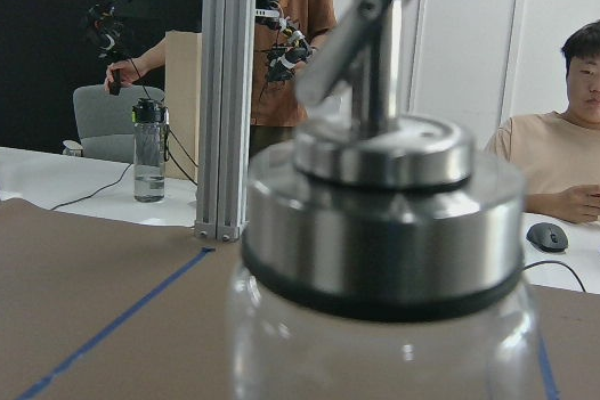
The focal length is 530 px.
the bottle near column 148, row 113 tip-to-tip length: 23.6 cm
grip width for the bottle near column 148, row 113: 6.4 cm
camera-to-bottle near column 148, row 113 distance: 119.0 cm
